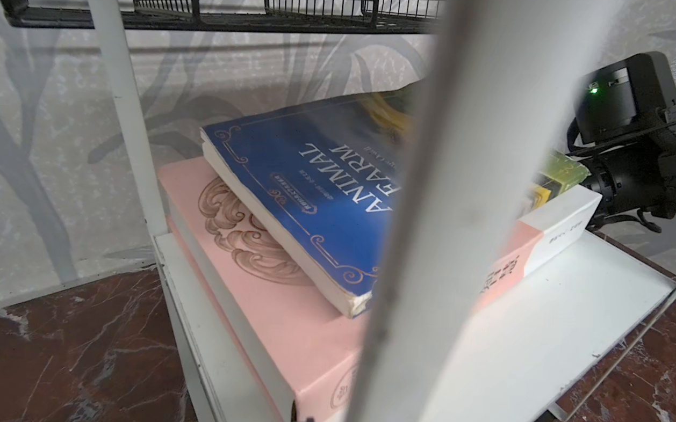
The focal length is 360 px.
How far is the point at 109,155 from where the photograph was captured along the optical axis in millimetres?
406

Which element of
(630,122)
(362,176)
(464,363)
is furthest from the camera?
(630,122)

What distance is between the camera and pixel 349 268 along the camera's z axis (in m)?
0.148

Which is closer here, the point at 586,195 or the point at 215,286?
the point at 215,286

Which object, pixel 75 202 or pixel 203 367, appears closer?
pixel 203 367

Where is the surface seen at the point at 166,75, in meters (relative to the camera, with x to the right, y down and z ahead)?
(-0.189, -0.138, 0.405)

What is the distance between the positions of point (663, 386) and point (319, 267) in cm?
47.3

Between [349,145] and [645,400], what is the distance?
41.8 centimetres

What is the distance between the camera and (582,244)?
0.912 ft

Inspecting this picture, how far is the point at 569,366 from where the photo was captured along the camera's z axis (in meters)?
0.186

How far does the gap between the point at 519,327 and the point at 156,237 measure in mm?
228

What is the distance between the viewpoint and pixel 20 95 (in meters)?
0.341

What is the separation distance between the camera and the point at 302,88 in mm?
501

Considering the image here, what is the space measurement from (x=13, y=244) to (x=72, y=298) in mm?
82

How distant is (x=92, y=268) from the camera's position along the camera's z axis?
1.457 ft

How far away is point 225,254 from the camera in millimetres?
173

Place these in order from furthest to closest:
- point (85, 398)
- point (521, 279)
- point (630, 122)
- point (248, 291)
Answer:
point (630, 122) > point (85, 398) > point (521, 279) > point (248, 291)

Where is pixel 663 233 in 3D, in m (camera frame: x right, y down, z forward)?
(0.561, 0.038, 0.626)

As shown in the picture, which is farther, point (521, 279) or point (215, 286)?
point (521, 279)

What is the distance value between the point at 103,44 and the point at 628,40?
77.6 cm

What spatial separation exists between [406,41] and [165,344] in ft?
1.646

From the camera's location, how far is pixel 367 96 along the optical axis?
0.288m

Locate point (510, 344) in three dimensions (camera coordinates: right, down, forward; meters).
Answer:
(0.094, 0.069, 0.195)
